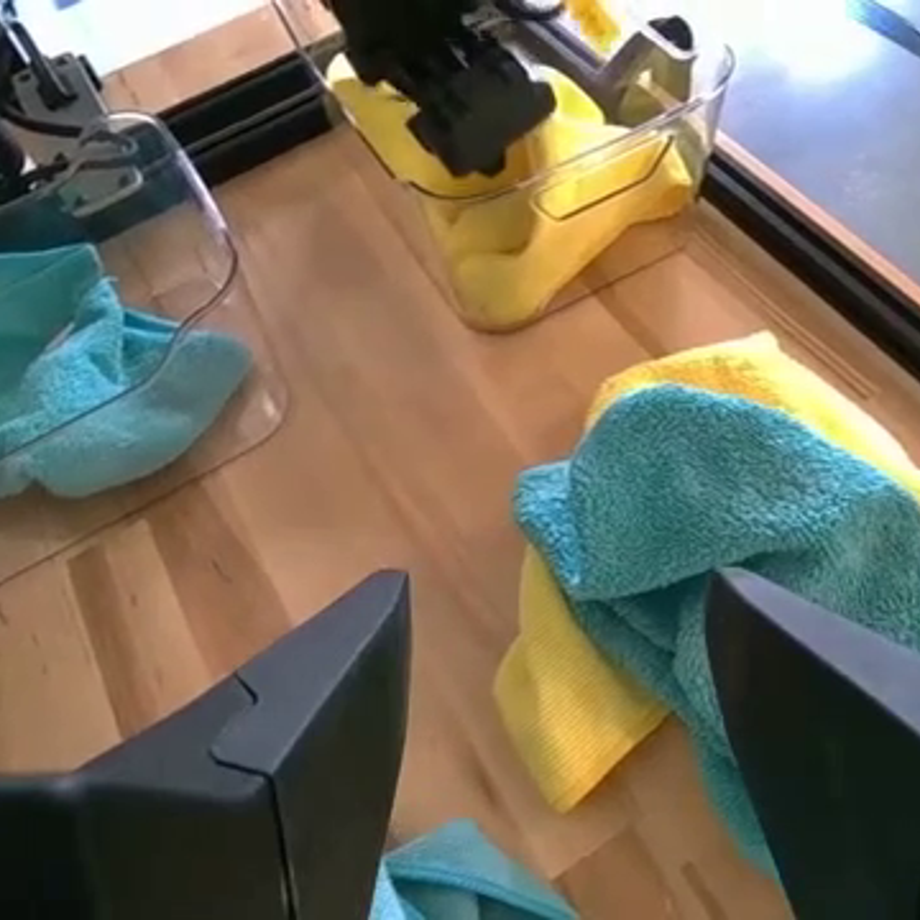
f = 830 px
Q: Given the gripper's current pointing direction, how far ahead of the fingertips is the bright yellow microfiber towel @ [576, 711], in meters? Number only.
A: 0.172
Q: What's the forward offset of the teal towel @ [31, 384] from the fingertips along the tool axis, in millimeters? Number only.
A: 301
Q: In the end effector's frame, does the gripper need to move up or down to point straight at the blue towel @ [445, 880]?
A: down
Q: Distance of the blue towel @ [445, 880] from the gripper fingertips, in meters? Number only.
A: 0.231
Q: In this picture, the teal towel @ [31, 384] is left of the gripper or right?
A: left
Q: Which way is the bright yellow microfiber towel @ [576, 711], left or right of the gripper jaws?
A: right
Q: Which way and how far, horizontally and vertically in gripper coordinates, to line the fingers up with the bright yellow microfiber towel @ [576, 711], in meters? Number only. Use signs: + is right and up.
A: 0.021, -0.150
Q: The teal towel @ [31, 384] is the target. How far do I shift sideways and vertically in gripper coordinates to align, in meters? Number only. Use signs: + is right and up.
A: -0.243, -0.053
